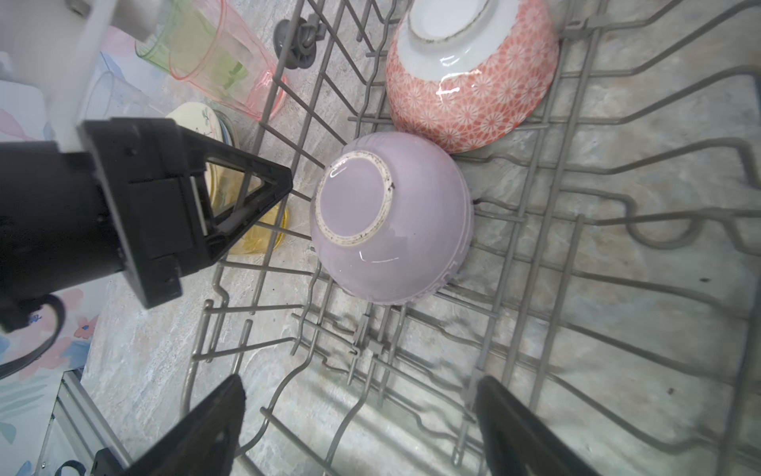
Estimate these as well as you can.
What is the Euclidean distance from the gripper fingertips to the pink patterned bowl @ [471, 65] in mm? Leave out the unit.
170
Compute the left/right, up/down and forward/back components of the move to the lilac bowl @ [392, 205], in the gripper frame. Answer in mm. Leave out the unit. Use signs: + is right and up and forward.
[+19, +38, +71]
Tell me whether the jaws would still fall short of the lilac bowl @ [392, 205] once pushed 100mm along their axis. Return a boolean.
False
